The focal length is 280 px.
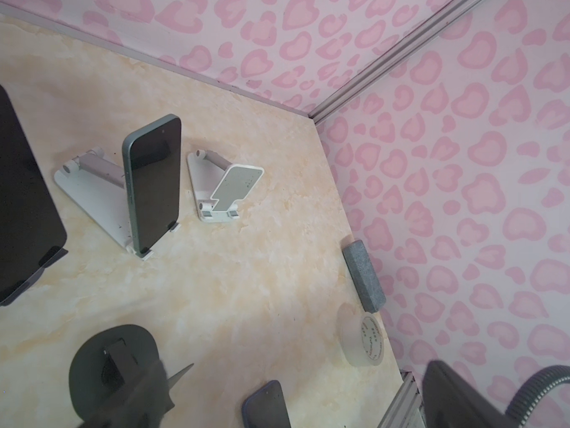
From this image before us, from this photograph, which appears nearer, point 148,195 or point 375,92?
point 148,195

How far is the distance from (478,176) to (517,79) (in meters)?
0.192

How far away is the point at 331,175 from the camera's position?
788 mm

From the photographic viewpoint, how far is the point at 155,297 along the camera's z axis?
0.351 metres

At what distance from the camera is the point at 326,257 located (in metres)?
0.637

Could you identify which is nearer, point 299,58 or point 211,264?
point 211,264

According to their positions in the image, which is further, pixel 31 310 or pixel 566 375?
pixel 31 310

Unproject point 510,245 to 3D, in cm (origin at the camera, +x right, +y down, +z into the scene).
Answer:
(48.9, 6.3, 58.7)

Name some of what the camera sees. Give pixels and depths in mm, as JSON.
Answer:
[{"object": "white stand", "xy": [94, 191], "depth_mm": 337}]

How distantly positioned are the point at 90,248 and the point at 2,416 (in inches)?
5.77

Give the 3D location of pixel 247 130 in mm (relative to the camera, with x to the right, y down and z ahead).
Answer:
(-77, -161, 588)

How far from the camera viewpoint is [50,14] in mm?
388

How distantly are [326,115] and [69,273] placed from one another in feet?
2.356

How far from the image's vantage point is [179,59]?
1.716 ft

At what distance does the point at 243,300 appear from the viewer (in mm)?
439

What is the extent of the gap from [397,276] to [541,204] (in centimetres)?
34.7

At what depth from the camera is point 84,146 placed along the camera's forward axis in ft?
1.160

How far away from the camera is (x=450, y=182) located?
652 millimetres
